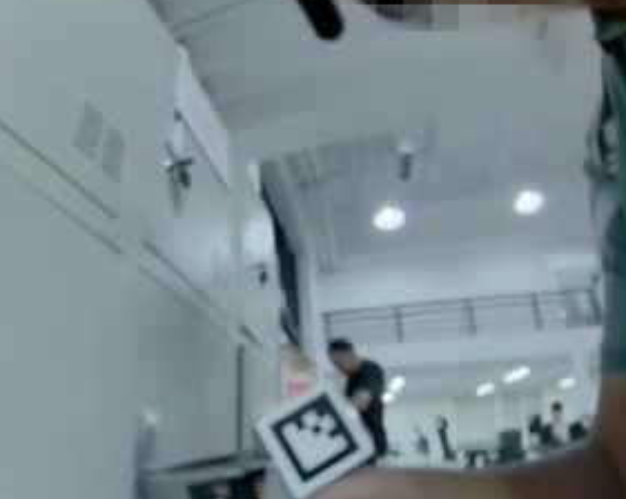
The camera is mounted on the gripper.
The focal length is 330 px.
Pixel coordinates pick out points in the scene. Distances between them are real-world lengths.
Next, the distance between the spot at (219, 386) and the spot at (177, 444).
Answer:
About 14.3 cm.
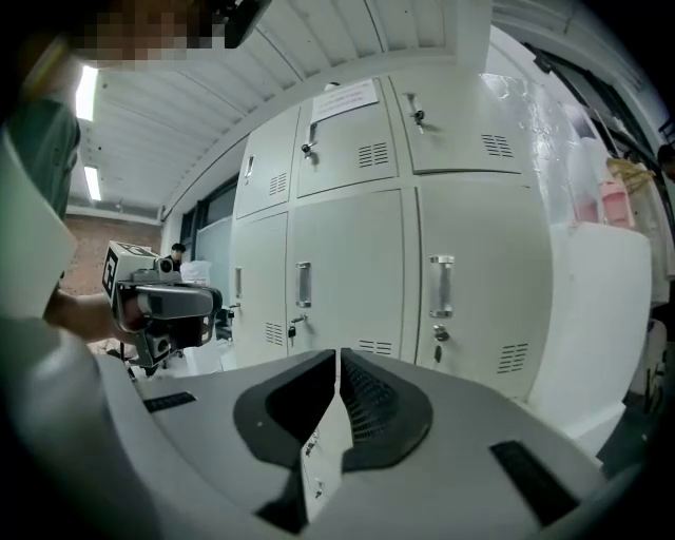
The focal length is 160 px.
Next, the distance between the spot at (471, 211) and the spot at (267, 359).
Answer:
About 64.0 cm.
